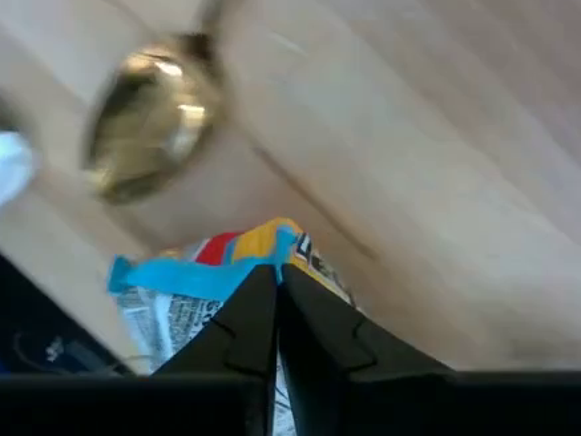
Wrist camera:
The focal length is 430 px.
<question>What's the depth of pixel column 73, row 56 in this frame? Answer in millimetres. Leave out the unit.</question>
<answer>157</answer>
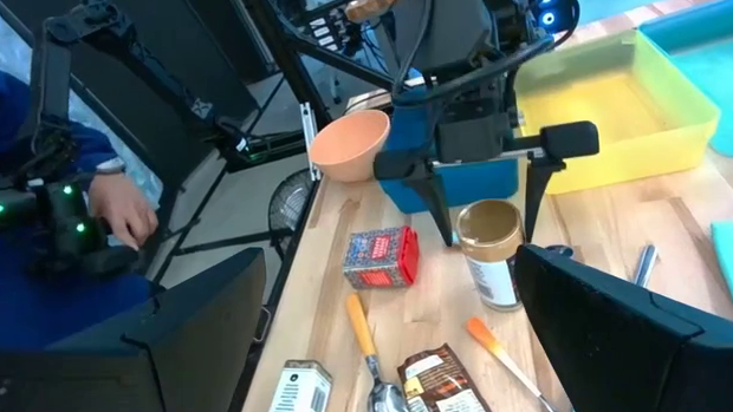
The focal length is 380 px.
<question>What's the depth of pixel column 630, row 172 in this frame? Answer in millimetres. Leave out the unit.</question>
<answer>441</answer>
